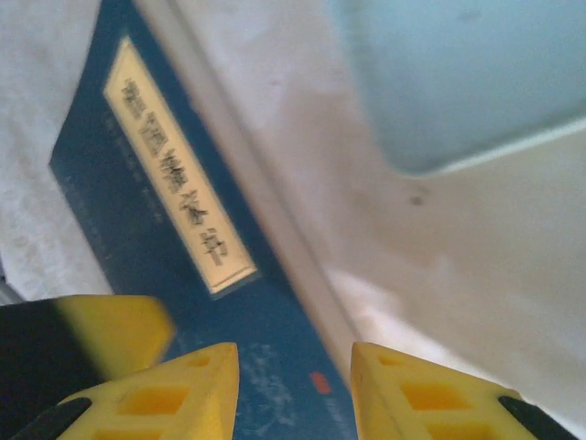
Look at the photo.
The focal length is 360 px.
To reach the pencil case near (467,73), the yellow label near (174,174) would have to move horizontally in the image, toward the right.
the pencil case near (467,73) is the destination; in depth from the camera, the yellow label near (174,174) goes closer
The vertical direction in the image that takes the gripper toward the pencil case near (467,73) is up.
